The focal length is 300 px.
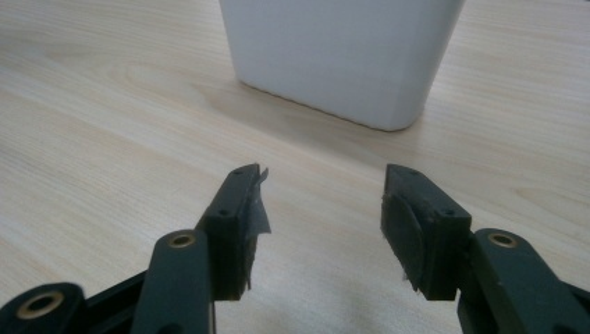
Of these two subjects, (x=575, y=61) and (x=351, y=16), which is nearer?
(x=351, y=16)

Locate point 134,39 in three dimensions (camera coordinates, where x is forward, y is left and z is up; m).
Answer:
(0.298, 0.159, 0.126)

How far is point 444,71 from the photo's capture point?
252mm

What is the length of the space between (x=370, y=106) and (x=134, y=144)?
0.157m

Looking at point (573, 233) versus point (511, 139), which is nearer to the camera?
point (573, 233)

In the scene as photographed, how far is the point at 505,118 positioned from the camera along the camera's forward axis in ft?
0.691

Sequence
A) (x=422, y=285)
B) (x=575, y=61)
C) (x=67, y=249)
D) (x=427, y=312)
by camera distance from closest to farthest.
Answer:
(x=422, y=285)
(x=427, y=312)
(x=67, y=249)
(x=575, y=61)

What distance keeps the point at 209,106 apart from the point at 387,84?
0.127 m

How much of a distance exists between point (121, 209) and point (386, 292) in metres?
0.143

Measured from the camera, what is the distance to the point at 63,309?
0.166ft

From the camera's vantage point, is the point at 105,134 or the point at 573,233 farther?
the point at 105,134

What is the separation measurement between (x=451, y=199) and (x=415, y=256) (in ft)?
0.056

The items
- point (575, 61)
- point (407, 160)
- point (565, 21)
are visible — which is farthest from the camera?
point (565, 21)

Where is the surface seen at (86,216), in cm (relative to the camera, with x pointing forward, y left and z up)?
(16.2, 11.2, -2.7)

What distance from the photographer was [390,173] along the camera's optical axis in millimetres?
95

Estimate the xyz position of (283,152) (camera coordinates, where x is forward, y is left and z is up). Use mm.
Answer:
(192, 7, 9)

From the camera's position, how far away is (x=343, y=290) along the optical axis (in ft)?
0.443

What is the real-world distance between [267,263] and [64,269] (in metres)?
0.097

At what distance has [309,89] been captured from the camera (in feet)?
0.695

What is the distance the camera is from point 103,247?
151mm

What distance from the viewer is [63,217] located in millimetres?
162

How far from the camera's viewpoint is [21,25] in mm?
319

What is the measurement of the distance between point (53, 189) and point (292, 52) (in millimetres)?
166
